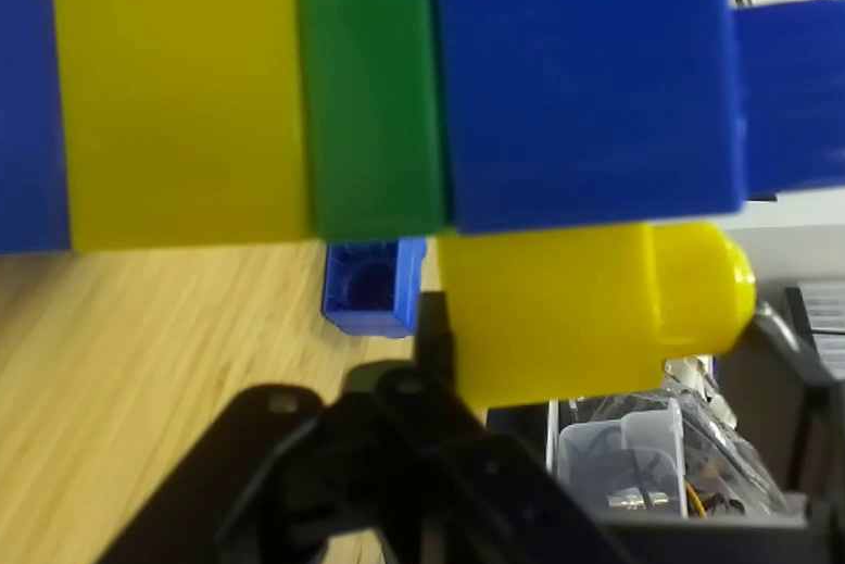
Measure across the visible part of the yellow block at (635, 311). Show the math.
True size ≈ 5.6 cm
Opposite edges: (451, 323), (755, 304)
Apparent size = √((755 - 451)² + (323 - 304)²) = 305 px
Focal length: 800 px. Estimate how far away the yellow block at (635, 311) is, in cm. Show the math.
Distance = focal length × true size / apparent size = 800 × 5.6 / 305 = 14.7 cm
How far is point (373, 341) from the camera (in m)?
0.392
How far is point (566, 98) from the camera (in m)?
0.110
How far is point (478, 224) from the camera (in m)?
0.115
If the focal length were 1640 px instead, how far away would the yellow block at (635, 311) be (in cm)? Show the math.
Distance = focal length × true size / apparent size = 1640 × 5.6 / 305 = 30.1 cm
